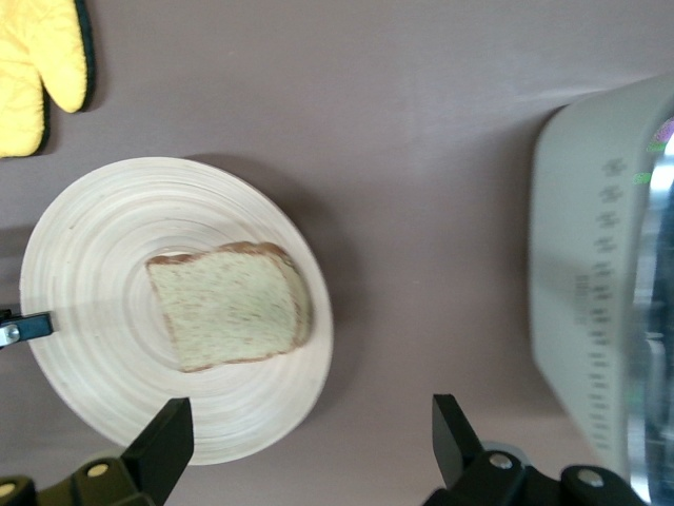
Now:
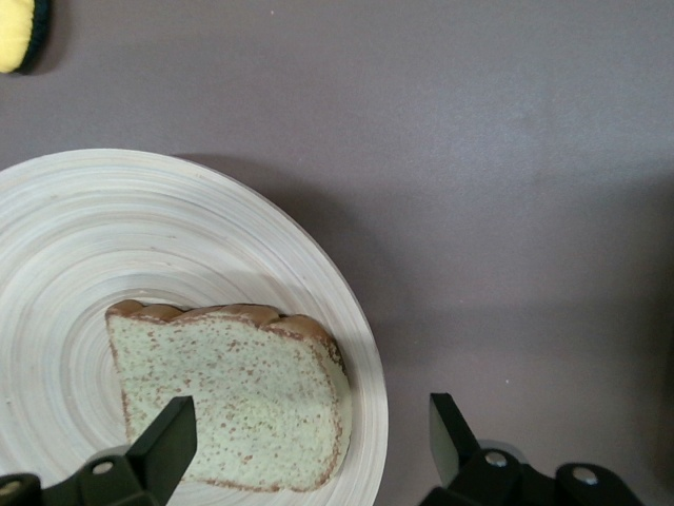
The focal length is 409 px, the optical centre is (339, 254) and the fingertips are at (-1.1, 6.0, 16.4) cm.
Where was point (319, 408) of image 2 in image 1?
[283, 296]
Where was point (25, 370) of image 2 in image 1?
[103, 314]
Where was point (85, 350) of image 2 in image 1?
[137, 294]
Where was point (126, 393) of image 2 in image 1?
[167, 314]
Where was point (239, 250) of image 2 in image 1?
[219, 209]
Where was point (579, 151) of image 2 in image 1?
[439, 119]
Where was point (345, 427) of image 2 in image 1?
[302, 304]
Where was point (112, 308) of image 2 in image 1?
[148, 260]
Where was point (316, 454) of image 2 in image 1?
[287, 326]
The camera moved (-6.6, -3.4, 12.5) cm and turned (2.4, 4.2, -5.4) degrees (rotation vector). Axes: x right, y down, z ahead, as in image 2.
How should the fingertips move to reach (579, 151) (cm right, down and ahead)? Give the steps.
In image 1: (439, 119)
Lens distortion: small
With the camera's turn undone = (439, 119) rotated by (-2.4, -4.2, 5.4) degrees = (418, 148)
Shift in x = 418 − 579 = -161 px
Pixels from centre = 418 − 339 = 79 px
Depth = (focal length × move right − pixels from centre × move ahead) ÷ shift = (409 × (-6.6) − 79 × 12.5) ÷ (-161) = (-2699.4 − 987.5) ÷ (-161) = -3686.9 ÷ (-161) = 22.9 cm
Right of the camera ≈ 13.6 cm
Down from the camera ≈ -5.9 cm
From the fingertips = (right, down, depth) − fingertips = (13.6, -5.9, 22.9) − (-1.1, 6.0, 16.4) = (14.7, -11.9, 6.5) cm
If I closed now, would that point be between the fingertips? no
